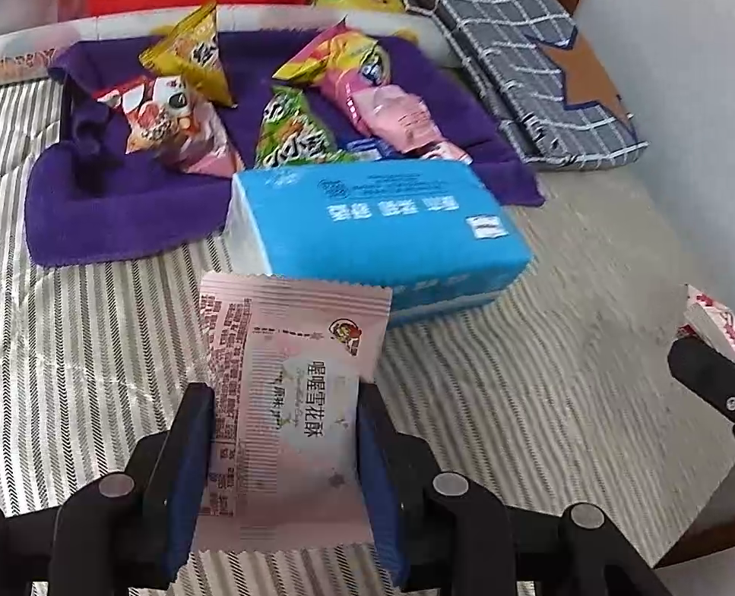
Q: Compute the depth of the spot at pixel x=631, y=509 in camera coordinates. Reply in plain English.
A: Approximately 10.2 inches.
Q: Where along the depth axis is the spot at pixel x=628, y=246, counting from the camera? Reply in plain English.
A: That's 16.5 inches.
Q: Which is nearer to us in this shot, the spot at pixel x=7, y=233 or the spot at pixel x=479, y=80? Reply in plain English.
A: The spot at pixel x=7, y=233, I think.
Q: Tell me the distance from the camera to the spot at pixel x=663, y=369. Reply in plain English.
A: It's 13.3 inches away.
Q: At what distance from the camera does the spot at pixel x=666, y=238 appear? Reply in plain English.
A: Estimated at 18.2 inches.
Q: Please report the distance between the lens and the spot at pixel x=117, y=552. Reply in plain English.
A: 2.2 inches.
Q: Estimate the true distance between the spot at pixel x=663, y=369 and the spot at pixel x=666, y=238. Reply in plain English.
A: It's about 7.9 inches.
